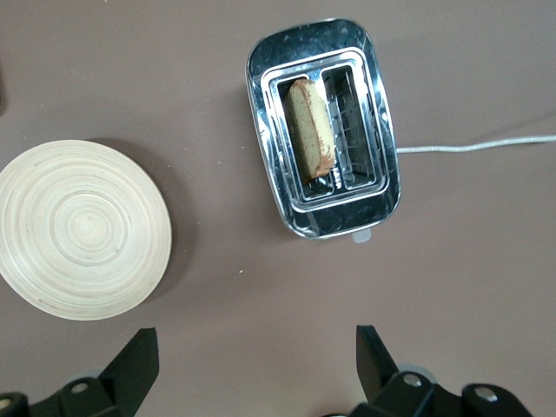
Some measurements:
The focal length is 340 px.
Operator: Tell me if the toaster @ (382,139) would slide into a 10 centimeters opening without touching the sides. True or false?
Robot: false
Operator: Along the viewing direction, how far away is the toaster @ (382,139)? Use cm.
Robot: roughly 39.5 centimeters
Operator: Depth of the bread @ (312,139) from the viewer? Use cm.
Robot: roughly 37.2 centimeters
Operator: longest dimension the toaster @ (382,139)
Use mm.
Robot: roughly 246 millimeters
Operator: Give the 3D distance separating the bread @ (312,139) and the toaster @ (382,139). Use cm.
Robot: roughly 8.8 centimeters
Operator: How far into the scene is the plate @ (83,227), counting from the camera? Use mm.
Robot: roughly 562 millimeters
